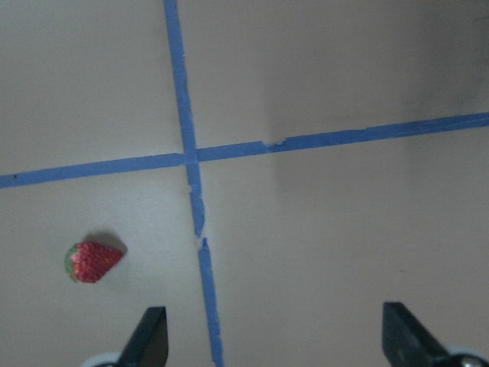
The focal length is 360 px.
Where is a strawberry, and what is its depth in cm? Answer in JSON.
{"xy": [89, 259], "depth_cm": 25.6}
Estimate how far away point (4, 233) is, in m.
0.281
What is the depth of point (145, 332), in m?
0.123
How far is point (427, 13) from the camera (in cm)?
24.1
